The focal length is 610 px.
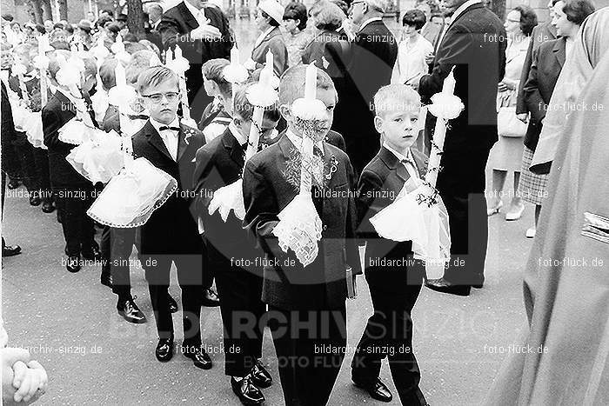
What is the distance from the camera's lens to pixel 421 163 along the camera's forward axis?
3135mm

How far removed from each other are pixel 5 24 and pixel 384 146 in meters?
10.0

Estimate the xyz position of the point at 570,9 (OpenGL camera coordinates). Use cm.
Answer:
(197, 144, -454)

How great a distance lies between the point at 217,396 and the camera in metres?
3.39

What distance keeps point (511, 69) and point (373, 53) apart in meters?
1.66

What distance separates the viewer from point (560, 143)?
67.7 inches

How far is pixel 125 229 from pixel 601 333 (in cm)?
351

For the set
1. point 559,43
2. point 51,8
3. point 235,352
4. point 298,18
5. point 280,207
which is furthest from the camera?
point 51,8

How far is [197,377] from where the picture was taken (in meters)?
3.58

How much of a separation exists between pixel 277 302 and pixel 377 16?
4004 mm

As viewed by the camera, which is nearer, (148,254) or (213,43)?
(148,254)

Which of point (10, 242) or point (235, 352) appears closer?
point (235, 352)

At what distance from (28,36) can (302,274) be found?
9697mm

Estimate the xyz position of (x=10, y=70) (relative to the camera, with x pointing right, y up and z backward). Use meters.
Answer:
(-3.60, 1.62, -7.49)

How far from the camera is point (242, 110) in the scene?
305cm

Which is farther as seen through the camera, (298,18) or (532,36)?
(298,18)

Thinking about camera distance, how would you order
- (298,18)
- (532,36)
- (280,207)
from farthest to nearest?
(298,18) > (532,36) > (280,207)

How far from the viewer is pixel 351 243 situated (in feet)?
9.34

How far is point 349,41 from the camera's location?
5875 mm

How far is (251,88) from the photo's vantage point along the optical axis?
2699 millimetres

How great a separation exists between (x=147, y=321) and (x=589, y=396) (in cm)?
333

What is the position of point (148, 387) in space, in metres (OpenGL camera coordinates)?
(-0.89, -1.05, -3.47)

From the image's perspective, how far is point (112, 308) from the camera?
179 inches
